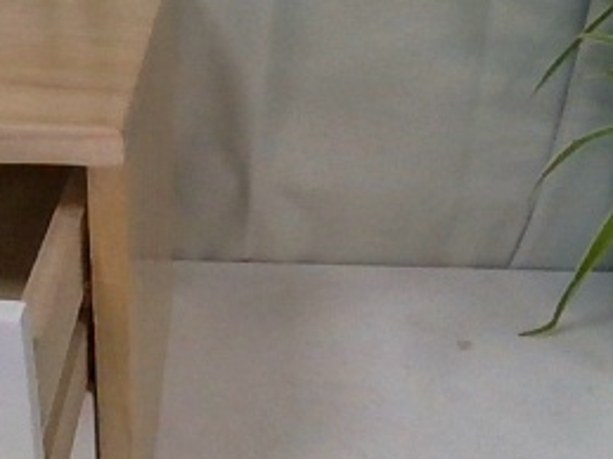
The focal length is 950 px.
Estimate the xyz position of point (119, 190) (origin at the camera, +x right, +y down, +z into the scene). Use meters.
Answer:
(-0.055, -0.012, 0.276)

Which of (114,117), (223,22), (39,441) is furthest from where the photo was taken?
(223,22)

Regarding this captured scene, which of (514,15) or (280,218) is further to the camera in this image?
(280,218)

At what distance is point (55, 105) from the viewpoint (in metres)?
0.28

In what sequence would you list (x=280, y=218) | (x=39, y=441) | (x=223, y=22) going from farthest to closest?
(x=280, y=218) → (x=223, y=22) → (x=39, y=441)

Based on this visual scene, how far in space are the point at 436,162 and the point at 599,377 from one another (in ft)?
0.53

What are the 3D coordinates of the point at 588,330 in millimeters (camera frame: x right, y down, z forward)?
(166, 61, 592)

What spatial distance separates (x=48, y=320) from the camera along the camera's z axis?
0.23 metres

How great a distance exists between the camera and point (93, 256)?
0.934ft

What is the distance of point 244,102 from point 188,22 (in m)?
0.06

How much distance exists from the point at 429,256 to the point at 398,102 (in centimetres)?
11.3

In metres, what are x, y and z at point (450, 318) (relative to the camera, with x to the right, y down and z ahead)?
(0.086, 0.055, 0.591)

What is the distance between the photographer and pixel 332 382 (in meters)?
0.53

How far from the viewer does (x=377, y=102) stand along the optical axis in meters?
0.59

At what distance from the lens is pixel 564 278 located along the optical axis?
2.119 ft

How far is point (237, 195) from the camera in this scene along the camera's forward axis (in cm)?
61.1

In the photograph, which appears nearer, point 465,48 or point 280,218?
point 465,48

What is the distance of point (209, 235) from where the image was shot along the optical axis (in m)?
0.62

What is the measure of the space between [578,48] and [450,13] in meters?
0.07

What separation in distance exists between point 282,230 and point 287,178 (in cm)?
3.9

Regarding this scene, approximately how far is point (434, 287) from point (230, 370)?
6.32 inches

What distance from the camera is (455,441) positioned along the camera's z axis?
49.2 cm

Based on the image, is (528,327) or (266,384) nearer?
(266,384)
